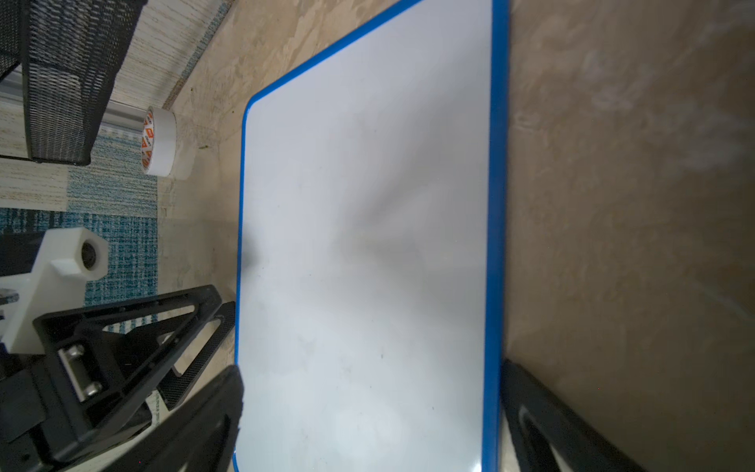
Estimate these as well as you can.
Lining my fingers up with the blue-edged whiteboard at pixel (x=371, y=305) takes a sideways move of 0.2 centimetres to the left.
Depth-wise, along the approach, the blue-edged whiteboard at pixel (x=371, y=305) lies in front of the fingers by 4.6 centimetres.
